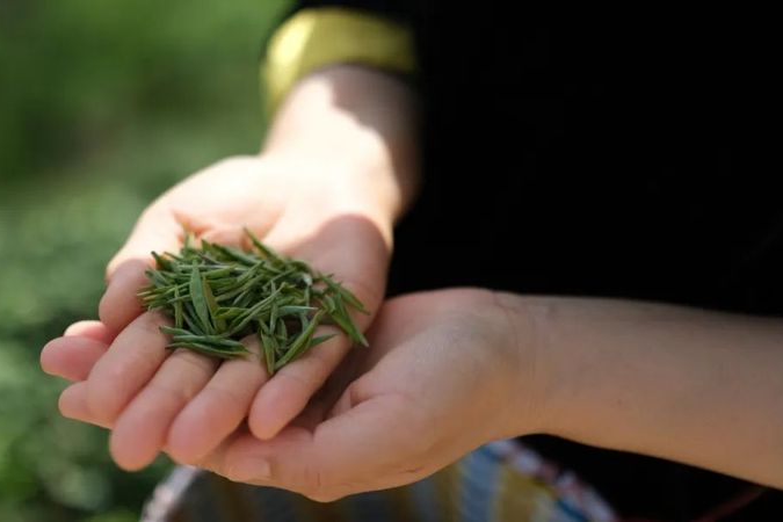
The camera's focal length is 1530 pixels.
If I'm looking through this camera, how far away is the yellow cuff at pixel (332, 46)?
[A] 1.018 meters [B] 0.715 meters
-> [B]
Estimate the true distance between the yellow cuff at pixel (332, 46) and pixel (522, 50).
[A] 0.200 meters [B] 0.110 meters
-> [B]
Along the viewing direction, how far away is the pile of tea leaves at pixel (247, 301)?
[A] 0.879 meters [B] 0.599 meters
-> [B]
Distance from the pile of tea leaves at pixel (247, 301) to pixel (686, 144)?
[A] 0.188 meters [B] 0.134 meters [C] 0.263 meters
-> [A]
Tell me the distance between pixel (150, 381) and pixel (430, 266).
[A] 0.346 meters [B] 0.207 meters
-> [B]
